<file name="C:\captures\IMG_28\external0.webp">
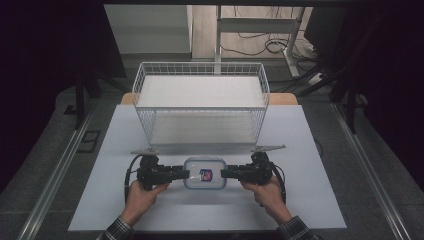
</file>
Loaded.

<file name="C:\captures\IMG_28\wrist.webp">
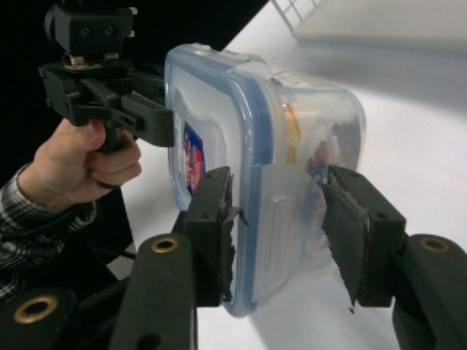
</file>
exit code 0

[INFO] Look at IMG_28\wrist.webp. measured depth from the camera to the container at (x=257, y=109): 8.9 centimeters
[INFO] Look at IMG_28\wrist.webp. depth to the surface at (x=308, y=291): 18.6 centimeters
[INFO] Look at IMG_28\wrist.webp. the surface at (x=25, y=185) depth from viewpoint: 29.8 centimeters
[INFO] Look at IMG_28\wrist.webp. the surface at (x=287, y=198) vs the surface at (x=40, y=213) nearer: The surface at (x=287, y=198)
